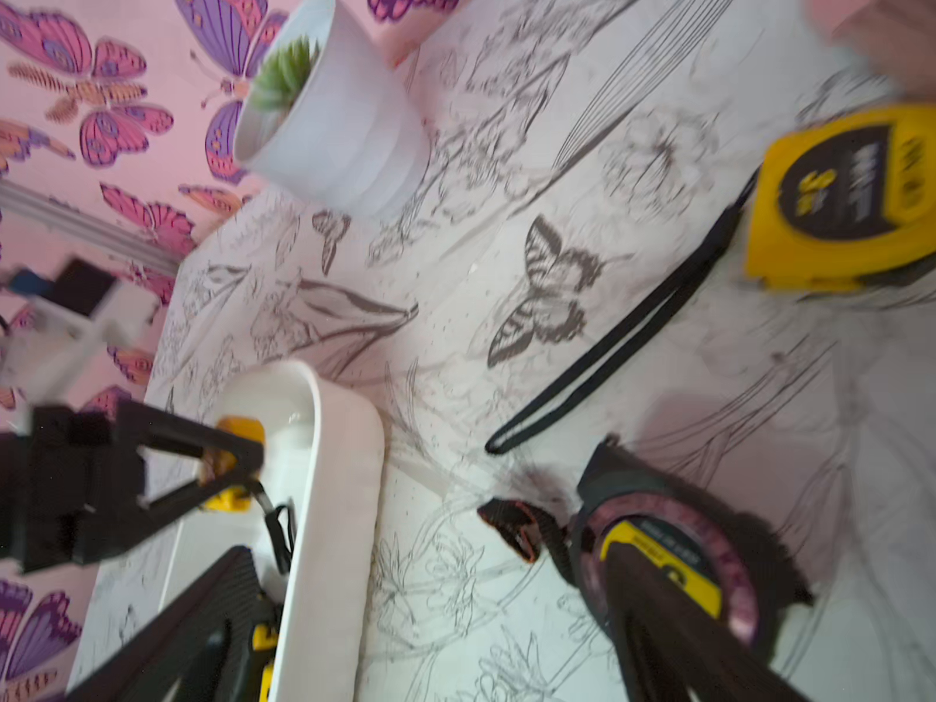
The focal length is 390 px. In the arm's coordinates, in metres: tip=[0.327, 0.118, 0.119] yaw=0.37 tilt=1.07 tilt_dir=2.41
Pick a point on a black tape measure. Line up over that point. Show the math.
Black tape measure: pixel (680, 516)
Going straight down, the gripper lands at: (565, 560)
Offset right in the picture ≈ 0.042 m
Offset up in the picture ≈ 0.013 m
Picture right, in the arm's axes = (cos(yaw), sin(yaw)) = (cos(0.37), sin(0.37)) = (0.932, 0.362)
Picture up, in the arm's axes = (-sin(yaw), cos(yaw)) = (-0.362, 0.932)
Move = offset right × picture right + offset up × picture up = 0.042 × (0.932, 0.362) + 0.013 × (-0.362, 0.932) = (0.034, 0.027) m
Goal = tip + move = (0.327, 0.118) + (0.034, 0.027) = (0.361, 0.145) m
Length of the move = √(0.034² + 0.027²) = 0.043 m
Lined up to begin with (within 0.02 m)? 0.043 ≥ 0.02, so no
